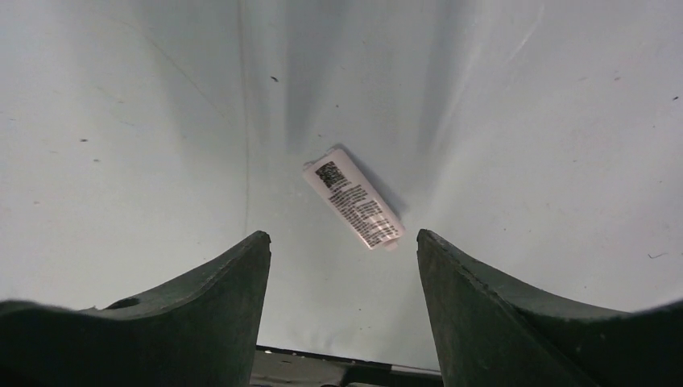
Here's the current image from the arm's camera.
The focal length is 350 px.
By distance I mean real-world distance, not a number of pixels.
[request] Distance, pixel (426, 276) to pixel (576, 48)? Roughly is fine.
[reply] 10 centimeters
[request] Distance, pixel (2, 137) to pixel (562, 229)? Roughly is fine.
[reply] 28 centimeters
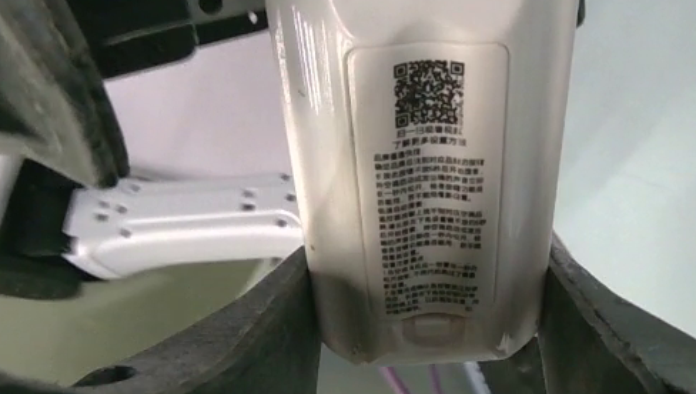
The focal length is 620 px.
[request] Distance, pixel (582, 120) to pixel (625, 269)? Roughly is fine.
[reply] 13 centimeters
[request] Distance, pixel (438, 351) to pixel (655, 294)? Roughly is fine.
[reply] 30 centimeters
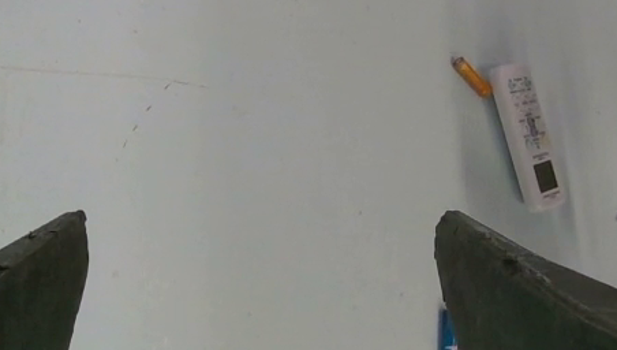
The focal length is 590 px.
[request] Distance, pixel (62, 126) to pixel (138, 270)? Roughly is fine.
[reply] 9 centimeters
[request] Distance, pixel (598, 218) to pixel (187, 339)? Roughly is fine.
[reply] 46 centimeters
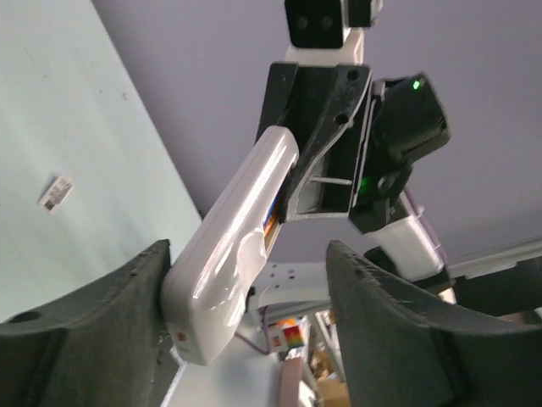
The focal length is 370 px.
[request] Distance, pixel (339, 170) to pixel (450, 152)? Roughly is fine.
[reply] 59 centimeters
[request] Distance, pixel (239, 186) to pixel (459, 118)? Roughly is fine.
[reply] 70 centimeters
